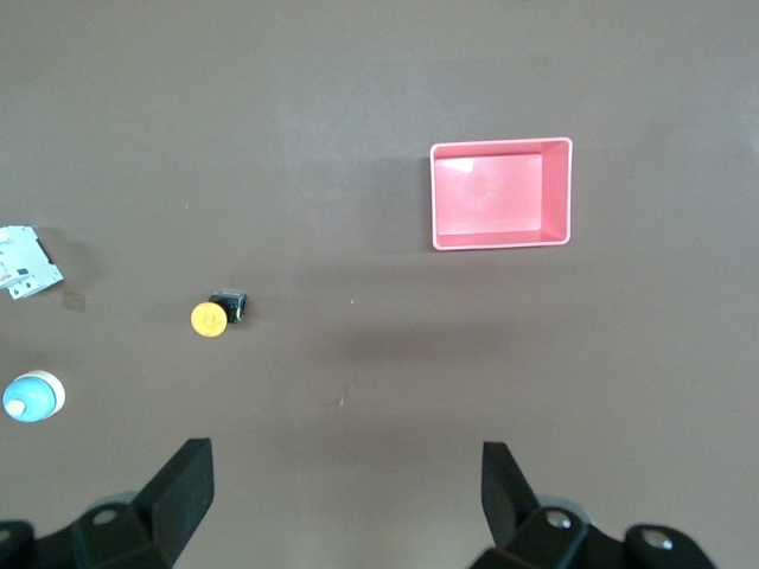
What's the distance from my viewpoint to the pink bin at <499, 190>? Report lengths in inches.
It's roughly 21.3 in from the lens.

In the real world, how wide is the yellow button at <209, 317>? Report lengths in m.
Probably around 0.040 m.

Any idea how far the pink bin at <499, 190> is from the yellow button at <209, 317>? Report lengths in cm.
approx 36.2 cm

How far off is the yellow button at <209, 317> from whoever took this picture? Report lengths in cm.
Looks like 50.4 cm.

